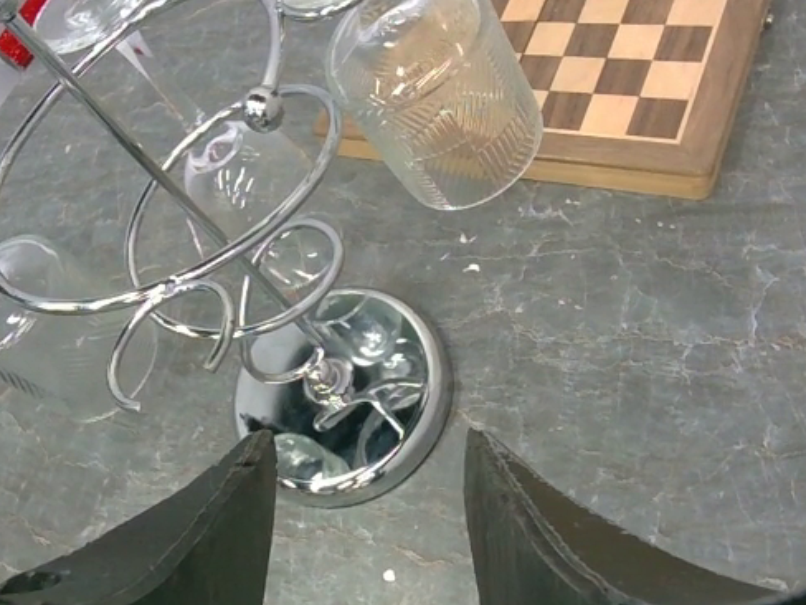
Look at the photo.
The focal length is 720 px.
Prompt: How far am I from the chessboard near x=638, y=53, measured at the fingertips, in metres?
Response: 0.422m

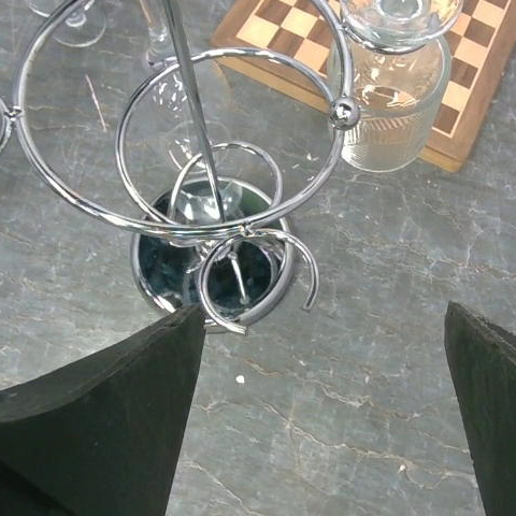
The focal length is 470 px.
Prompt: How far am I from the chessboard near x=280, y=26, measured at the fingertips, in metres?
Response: 0.423m

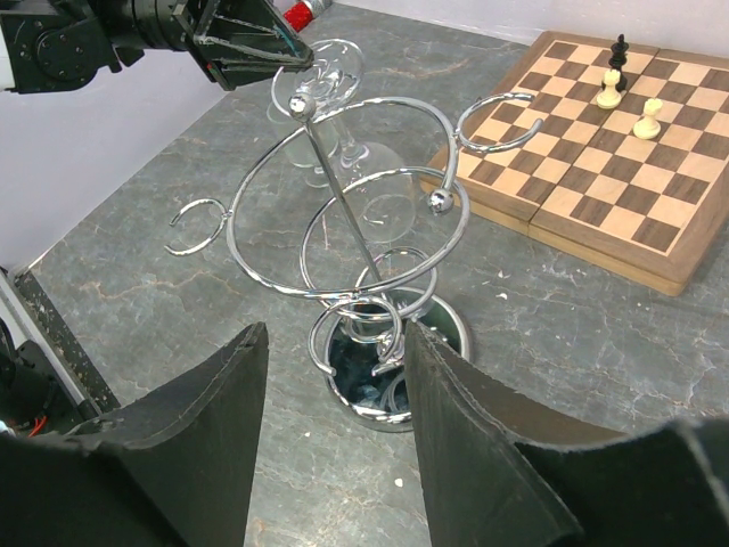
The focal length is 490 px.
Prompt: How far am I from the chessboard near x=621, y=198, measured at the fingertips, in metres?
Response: 0.437m

